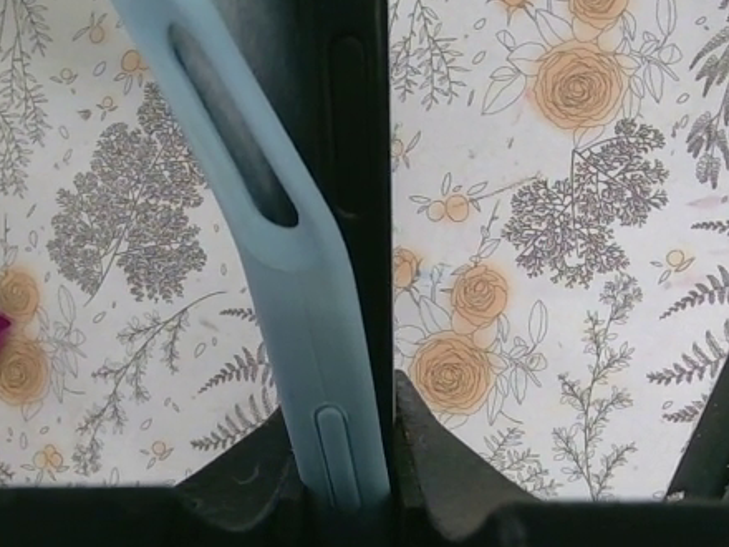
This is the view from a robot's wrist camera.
- Does the spot at x=25, y=305 lie farther from the camera than the spot at x=565, y=320? Answer yes or no.
- Yes.
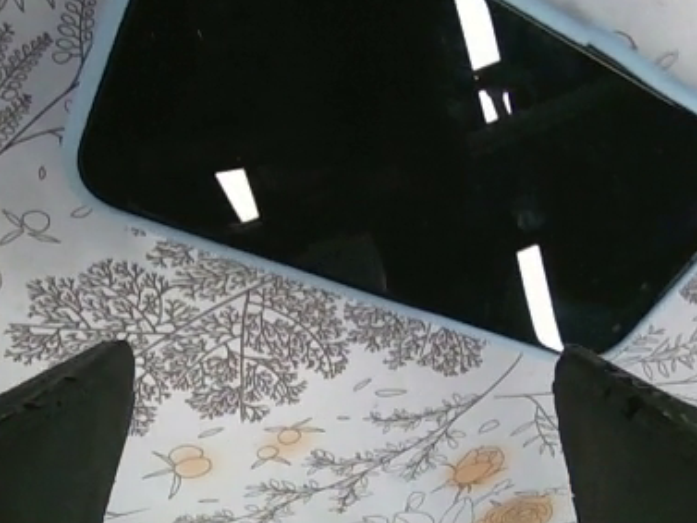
- Does the spot at x=424, y=26 lie farther from the camera than the spot at x=684, y=309? Answer yes or no.
- No.
